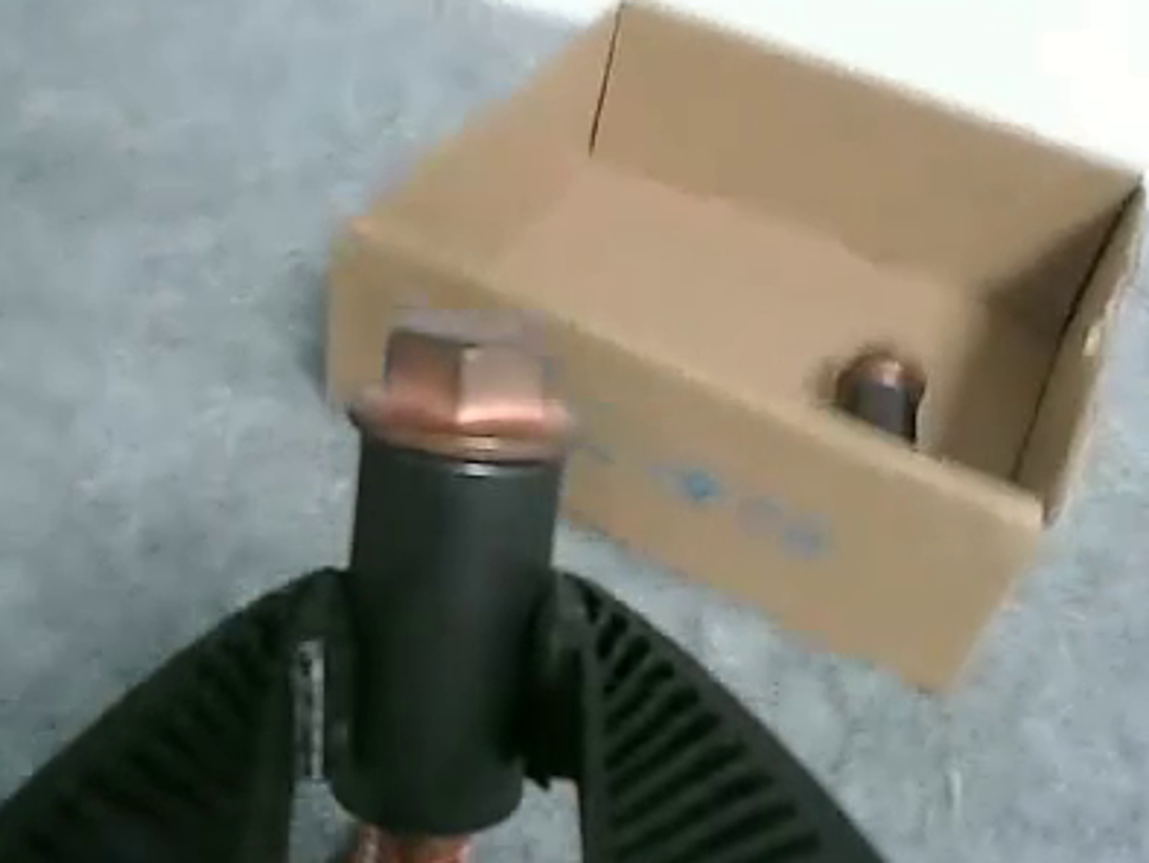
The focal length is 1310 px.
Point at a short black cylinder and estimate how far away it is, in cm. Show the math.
Position in the image: (453, 537)
Opposite edges: (422, 836), (461, 462)
Size in pixels = √((461 − 422)² + (836 − 462)²) = 376 px
True size ≈ 3.5 cm
Distance = focal length × true size / size in pixels = 1310 × 3.5 / 376 = 12.2 cm
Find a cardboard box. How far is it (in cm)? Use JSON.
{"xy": [718, 211], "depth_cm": 39.1}
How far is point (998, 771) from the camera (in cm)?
25.1
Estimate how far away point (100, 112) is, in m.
0.39
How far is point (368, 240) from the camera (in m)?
0.27
